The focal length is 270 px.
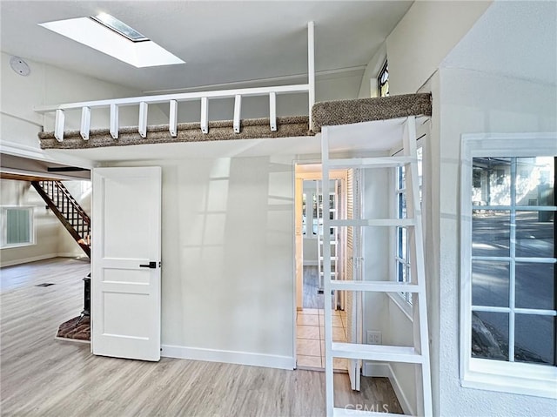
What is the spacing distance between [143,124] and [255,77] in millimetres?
1435

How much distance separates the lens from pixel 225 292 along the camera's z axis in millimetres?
2809

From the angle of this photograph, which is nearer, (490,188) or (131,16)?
(490,188)

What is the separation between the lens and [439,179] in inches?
58.2

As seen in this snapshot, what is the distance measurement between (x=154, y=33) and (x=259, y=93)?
1020 mm

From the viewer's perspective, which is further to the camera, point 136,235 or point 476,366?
point 136,235

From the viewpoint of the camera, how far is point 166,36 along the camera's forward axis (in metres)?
2.23

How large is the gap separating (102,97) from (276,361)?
133 inches

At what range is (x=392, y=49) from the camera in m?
2.19

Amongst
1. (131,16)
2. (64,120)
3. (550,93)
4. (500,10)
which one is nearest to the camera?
(500,10)

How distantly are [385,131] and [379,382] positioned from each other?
7.32 ft

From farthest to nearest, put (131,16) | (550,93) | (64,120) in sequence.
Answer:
(64,120), (131,16), (550,93)

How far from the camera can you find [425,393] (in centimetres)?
142

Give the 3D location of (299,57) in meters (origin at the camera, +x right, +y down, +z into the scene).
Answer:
(0.21, -1.46, 2.59)

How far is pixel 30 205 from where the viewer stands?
302 inches

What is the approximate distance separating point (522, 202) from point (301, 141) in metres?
1.44

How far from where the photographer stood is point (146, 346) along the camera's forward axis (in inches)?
111

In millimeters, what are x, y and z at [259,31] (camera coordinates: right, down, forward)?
(-151, -1421, 2160)

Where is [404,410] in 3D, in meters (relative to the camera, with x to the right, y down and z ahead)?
(0.95, 1.53, 2.04)

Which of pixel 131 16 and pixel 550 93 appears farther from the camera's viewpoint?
pixel 131 16

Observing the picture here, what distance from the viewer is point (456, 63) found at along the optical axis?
1396 millimetres

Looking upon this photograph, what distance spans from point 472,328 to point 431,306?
0.23 m

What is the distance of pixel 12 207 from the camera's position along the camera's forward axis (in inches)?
285
